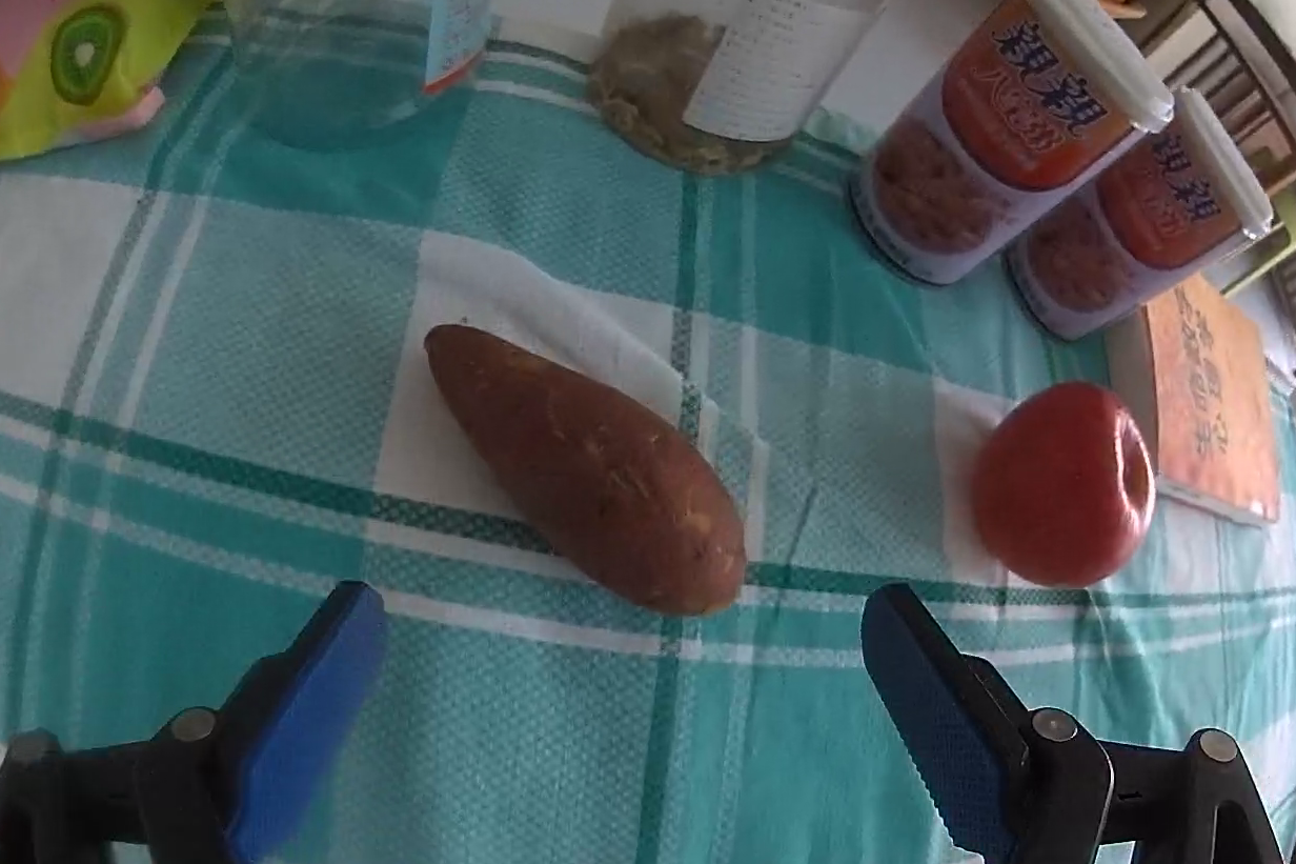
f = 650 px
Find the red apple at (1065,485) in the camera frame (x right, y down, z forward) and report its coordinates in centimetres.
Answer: (13.1, 2.2, 15.9)
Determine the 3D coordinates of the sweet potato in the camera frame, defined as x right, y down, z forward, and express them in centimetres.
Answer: (-0.1, 1.7, 13.4)
